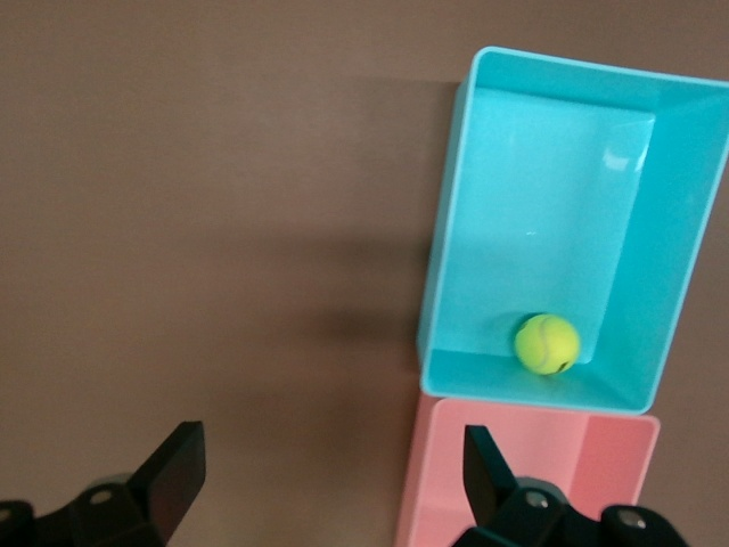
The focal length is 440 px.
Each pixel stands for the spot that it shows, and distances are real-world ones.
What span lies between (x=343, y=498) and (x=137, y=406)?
0.924 feet

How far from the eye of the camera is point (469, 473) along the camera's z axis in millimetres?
139

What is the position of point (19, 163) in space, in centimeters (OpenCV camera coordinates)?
(-36.7, -11.8, 46.2)

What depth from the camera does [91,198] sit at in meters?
0.47

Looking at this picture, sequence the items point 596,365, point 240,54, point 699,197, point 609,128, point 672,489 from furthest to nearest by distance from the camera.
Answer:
point 672,489, point 596,365, point 609,128, point 240,54, point 699,197

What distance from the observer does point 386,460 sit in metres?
0.56

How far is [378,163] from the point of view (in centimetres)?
47.8

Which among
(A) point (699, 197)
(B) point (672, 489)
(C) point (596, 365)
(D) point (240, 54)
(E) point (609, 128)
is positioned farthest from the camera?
(B) point (672, 489)

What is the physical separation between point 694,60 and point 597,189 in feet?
0.54

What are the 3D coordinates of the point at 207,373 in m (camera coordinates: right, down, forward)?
(-0.189, 0.116, 0.522)

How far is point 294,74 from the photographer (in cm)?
45.5

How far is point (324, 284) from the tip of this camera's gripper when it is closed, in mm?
347

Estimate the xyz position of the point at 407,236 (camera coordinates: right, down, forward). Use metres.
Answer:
(0.045, -0.044, 0.496)

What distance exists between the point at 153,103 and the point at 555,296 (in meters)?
0.49

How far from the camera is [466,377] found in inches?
18.43

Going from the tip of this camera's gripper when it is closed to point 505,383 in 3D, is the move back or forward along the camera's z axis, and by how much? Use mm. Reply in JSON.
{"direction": "forward", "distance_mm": 303}

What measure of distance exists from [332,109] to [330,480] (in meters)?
0.45

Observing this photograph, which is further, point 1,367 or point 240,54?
point 1,367

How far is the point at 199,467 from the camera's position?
5.82 inches

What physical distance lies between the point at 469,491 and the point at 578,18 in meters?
0.50

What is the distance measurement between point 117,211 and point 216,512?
0.39 metres

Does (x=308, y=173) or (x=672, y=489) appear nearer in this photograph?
(x=308, y=173)

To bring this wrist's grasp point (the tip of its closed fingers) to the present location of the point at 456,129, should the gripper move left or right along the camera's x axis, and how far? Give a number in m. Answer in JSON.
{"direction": "right", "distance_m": 0.097}

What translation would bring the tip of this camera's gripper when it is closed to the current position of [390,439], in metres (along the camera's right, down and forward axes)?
(0.039, 0.146, 0.387)

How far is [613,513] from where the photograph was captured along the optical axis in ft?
0.33

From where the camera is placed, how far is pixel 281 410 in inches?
21.11

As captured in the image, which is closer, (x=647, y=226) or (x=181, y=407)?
(x=647, y=226)
